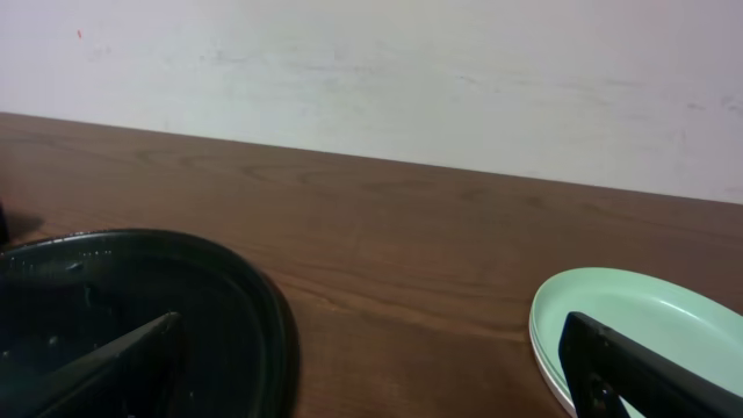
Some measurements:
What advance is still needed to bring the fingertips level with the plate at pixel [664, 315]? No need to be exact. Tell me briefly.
19 cm ahead.
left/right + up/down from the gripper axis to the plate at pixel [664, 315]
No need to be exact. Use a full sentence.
Move the gripper 26 cm to the right and 15 cm down.
